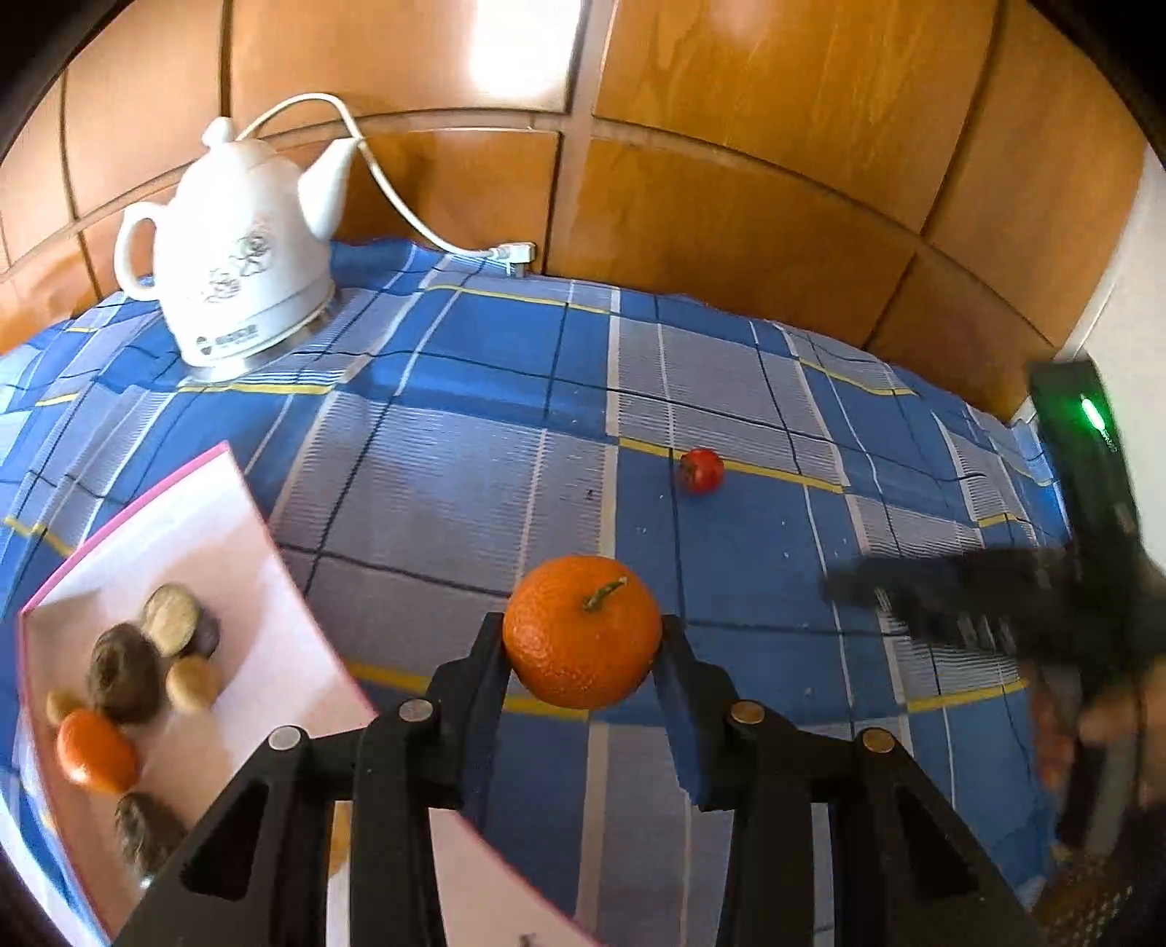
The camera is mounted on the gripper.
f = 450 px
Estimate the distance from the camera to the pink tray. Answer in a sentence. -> The camera is separated from the pink tray by 0.173 m.
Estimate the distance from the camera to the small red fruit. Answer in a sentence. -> The camera is separated from the small red fruit by 0.240 m.
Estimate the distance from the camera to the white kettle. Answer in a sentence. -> The camera is separated from the white kettle by 0.193 m.
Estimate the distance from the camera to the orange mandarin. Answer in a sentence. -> The camera is separated from the orange mandarin by 0.101 m.
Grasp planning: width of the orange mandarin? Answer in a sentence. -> Measured across, the orange mandarin comes to 0.038 m.
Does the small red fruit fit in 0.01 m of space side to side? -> No
